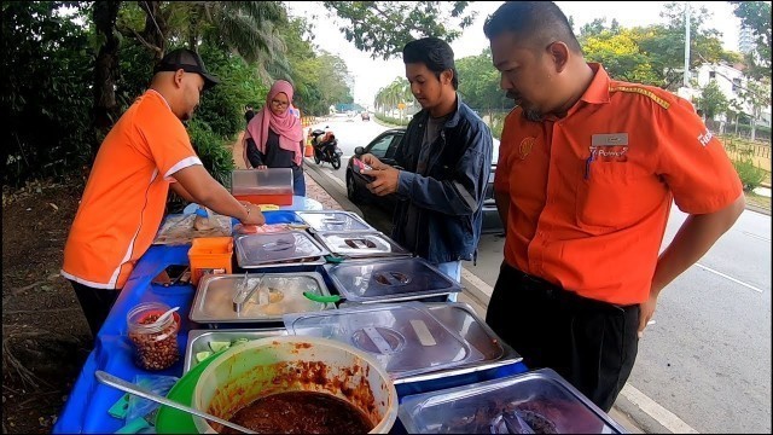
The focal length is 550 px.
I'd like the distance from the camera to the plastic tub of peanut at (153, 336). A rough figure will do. 131 centimeters.
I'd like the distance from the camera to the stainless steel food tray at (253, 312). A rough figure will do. 156 centimeters.
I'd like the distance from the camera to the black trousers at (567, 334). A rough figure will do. 143 centimeters.
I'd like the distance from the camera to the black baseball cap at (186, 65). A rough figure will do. 194 centimeters.
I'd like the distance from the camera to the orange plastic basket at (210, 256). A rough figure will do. 182 centimeters.
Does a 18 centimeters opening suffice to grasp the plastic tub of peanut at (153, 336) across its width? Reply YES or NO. YES.
